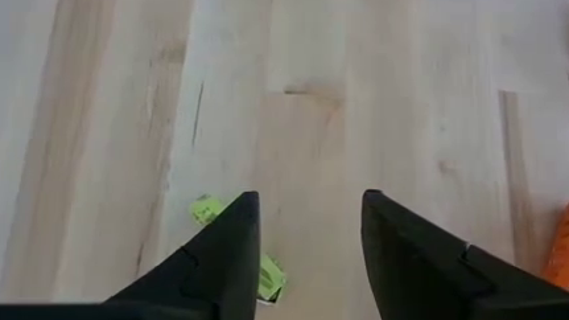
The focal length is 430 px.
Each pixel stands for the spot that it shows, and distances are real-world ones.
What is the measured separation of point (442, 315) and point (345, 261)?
14.6 cm

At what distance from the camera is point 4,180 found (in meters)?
0.211

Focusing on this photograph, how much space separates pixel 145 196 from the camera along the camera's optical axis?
0.704 feet

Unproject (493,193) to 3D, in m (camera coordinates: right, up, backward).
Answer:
(0.110, -0.018, -0.227)

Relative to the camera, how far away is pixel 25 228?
0.206 m

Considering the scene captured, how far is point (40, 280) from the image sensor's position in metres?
0.201

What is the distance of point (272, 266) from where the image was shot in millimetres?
187

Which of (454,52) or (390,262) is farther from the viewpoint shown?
(454,52)

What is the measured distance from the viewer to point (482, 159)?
231mm

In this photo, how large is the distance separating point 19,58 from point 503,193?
0.885 feet

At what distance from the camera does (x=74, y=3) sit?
0.789 feet

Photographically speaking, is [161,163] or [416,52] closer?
[161,163]

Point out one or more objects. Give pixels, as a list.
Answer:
- small yellow-green box (205, 210)

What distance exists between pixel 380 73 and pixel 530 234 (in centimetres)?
11.5

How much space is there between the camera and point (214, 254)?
0.238 feet

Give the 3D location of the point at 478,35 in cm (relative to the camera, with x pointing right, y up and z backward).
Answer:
(11.5, 7.4, -25.2)

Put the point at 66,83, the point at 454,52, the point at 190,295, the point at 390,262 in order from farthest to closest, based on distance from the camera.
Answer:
the point at 454,52 → the point at 66,83 → the point at 390,262 → the point at 190,295

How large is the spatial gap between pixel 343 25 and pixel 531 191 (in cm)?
13.6
